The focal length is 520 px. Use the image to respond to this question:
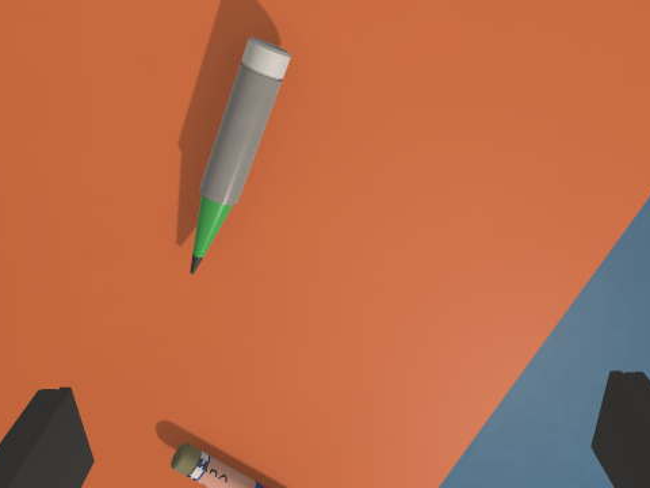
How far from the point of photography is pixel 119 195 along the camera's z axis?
211 millimetres

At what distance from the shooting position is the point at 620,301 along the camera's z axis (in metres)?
1.288

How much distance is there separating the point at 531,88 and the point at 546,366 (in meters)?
1.327

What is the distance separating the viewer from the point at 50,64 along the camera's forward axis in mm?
189

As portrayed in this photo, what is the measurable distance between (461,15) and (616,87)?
0.067 metres

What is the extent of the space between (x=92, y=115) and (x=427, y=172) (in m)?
0.130

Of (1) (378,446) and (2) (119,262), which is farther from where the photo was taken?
(1) (378,446)

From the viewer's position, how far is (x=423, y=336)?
0.244 m

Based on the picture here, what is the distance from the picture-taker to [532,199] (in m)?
0.217

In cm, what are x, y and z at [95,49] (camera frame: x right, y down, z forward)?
(-8.2, -6.9, 18.7)

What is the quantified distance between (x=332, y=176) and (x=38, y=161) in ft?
0.375

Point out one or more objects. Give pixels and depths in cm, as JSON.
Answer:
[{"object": "marker", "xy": [239, 138], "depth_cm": 18.7}]

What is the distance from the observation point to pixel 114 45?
0.187 metres

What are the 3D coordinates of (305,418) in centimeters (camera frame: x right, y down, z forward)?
(-1.0, 8.7, 26.2)

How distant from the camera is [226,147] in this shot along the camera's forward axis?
0.188 metres

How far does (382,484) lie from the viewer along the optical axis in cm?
28.3
